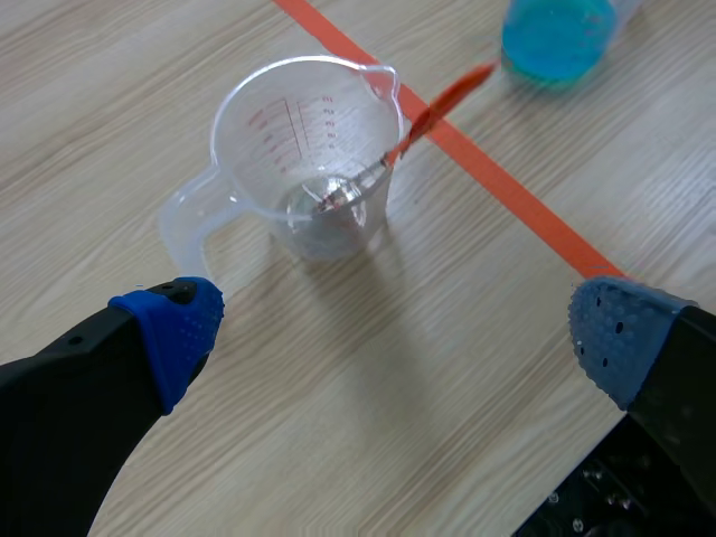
Query: How far do you reckon the spoon near (x=431, y=112) is from the tape near (x=503, y=190)? Use centimetres. Round it.
Result: about 8 cm
Query: What's the range from the camera to the spot at (x=433, y=150)? Use centimetres. Round it.
Result: about 31 cm
Query: how far away is the tape near (x=503, y=190) from the camera in this shot
Use centimetres. Round it.
Result: about 29 cm
